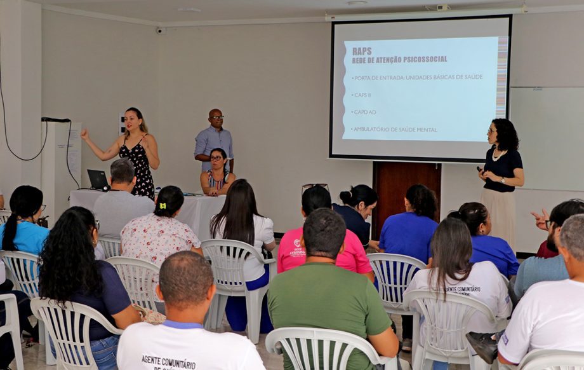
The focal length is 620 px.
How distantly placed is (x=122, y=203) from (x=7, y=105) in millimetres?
3438

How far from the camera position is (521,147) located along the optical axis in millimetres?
7246

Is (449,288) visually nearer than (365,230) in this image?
Yes

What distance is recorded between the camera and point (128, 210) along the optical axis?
4422mm

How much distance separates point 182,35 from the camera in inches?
352

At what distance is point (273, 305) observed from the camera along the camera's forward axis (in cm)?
241

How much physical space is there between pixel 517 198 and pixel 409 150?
54.5 inches

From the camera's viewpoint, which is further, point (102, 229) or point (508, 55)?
point (508, 55)

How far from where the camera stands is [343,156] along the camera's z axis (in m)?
7.79

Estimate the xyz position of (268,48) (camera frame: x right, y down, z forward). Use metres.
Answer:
(-0.32, -1.85, 8.45)

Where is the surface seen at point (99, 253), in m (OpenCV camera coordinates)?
(-1.13, 0.40, 3.64)

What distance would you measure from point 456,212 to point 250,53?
5.58m

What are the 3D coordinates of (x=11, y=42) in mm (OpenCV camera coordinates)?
(-3140, -1597, 6961)

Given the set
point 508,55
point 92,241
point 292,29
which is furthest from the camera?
point 292,29

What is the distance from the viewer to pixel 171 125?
9.10 metres

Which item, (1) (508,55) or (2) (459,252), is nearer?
(2) (459,252)

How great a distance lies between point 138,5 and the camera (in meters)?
7.50

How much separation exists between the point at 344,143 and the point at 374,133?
414 mm

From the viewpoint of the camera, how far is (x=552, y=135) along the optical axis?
23.3 feet

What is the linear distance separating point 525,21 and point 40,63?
5601 mm

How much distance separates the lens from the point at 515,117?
23.8 feet

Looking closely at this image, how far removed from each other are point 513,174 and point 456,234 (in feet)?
9.29

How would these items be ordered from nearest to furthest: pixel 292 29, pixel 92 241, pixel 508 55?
1. pixel 92 241
2. pixel 508 55
3. pixel 292 29
